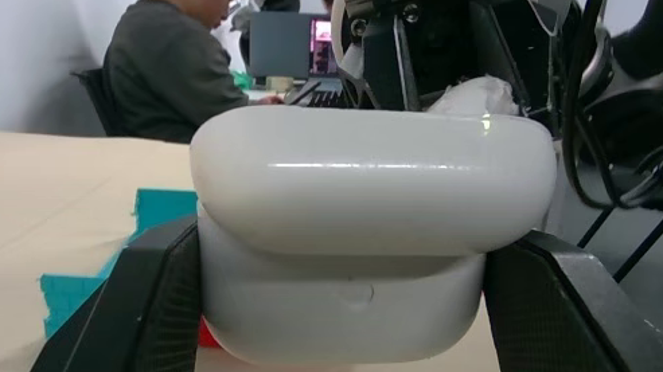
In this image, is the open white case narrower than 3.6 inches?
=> Yes.
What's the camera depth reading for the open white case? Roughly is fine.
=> 3 inches.
